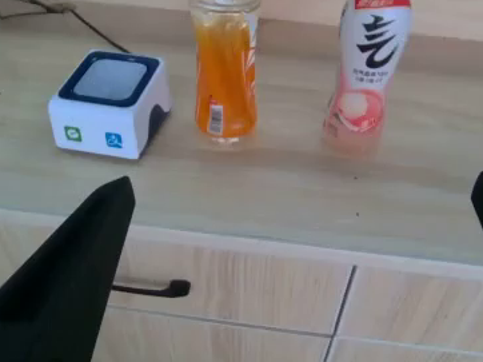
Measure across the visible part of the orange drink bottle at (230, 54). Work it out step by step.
Physical size ≈ 5.6 cm
Opposite edges: (198, 54), (255, 54)
Apparent size = 255 - 198 = 57 px
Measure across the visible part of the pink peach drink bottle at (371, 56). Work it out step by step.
Physical size ≈ 5.7 cm
Opposite edges: (340, 52), (399, 61)
Apparent size = √((399 - 340)² + (61 - 52)²) = 60 px
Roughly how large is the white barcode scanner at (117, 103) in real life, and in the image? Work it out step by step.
Physical size ≈ 12.0 cm
Opposite edges: (57, 94), (169, 112)
Apparent size = √((169 - 57)² + (112 - 94)²) = 113 px
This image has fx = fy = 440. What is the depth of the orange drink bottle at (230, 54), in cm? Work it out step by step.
Depth = focal length · physical size / apparent size = 440 · 5.6 / 57 = 43.2 cm
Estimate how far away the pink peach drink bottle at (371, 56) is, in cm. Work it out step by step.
Depth = focal length · physical size / apparent size = 440 · 5.7 / 60 = 41.8 cm
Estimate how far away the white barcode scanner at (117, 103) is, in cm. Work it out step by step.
Depth = focal length · physical size / apparent size = 440 · 12.0 / 113 = 46.7 cm
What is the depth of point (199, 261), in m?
0.44
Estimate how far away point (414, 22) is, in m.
0.73
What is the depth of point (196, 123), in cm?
49.5
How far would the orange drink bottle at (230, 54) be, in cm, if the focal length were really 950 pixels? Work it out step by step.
Depth = focal length · physical size / apparent size = 950 · 5.6 / 57 = 93.3 cm
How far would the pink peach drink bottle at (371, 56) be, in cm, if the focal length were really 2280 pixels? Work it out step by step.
Depth = focal length · physical size / apparent size = 2280 · 5.7 / 60 = 216.6 cm
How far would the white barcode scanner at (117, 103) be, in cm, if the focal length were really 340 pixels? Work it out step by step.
Depth = focal length · physical size / apparent size = 340 · 12.0 / 113 = 36.1 cm
